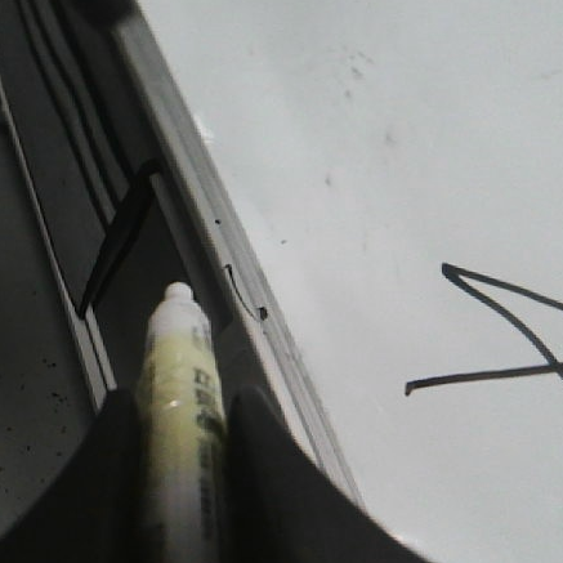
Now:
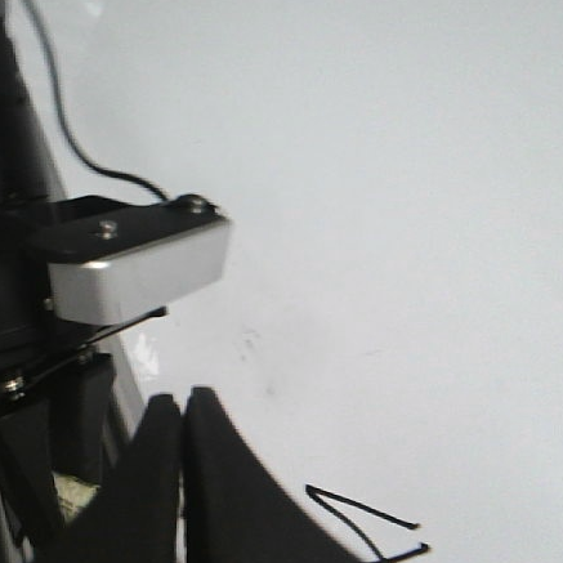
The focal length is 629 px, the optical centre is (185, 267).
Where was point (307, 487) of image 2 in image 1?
[445, 267]
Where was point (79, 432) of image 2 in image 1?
moved
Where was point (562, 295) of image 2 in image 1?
out of view
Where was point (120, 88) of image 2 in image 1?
out of view
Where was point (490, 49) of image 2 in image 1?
out of view
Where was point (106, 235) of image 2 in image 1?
moved
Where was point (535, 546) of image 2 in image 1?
out of view
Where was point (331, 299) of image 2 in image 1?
[491, 2]
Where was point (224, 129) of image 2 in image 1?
out of view
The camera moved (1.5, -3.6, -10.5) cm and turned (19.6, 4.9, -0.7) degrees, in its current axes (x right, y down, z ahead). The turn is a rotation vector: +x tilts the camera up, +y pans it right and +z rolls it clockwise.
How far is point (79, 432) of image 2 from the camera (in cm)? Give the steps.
Same point in image 1: it moved, so can't triangulate
Depth ≈ 25.0 cm
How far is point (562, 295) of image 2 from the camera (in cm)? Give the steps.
Same point in image 1: out of view, so can't triangulate
Depth ≈ 38.8 cm
